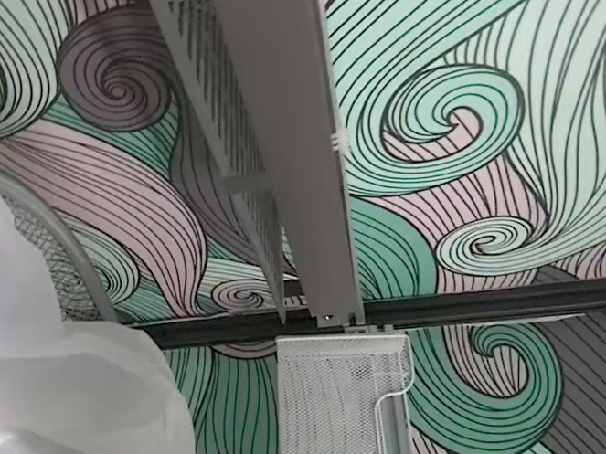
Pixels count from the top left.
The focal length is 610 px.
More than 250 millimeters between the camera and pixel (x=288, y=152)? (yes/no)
yes
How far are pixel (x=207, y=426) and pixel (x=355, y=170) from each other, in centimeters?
40.8 centimeters
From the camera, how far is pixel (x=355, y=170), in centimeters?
61.8 centimeters
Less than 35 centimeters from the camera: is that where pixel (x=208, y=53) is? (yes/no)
yes
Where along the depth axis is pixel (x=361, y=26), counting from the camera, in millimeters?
474 millimeters
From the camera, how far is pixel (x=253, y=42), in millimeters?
254 millimeters
